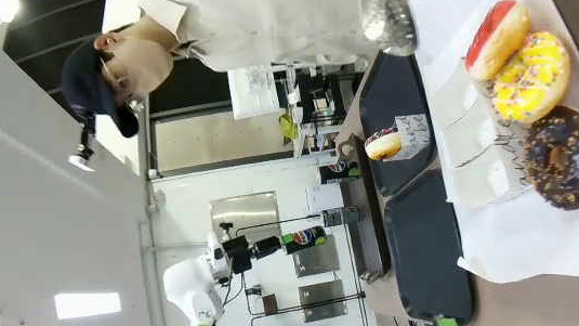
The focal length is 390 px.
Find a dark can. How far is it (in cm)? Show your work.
Pixel: (337, 173)
Endpoints: (319, 176), (358, 169)
Apparent size = √((358 − 319)² + (176 − 169)²) = 40 px
Physical size ≈ 11.0 cm
Depth = focal length × physical size ÷ apparent size = 390 × 11.0 ÷ 40 = 107.2 cm
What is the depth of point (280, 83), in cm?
315.6
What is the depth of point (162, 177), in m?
3.642
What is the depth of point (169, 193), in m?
3.631
